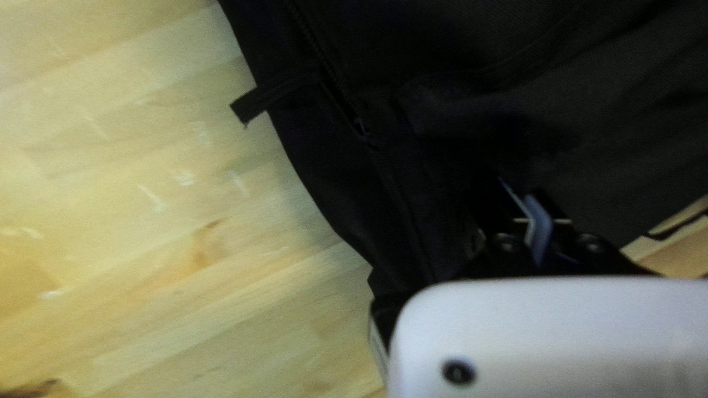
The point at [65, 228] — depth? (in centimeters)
The camera is 22.3 cm from the point at [65, 228].
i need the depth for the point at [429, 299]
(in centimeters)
I'd say 7.7 cm.
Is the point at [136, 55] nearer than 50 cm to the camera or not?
yes
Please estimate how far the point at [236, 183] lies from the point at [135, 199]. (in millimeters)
They're about 58 mm apart.
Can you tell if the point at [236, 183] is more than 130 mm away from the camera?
yes
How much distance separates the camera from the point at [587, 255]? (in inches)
The camera is 4.3 in from the point at [587, 255].
